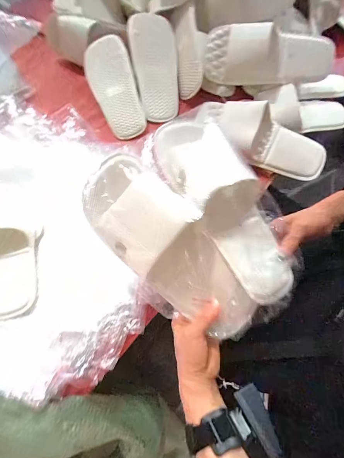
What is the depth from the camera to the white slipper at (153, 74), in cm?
58.6
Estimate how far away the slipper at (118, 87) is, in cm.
56.3
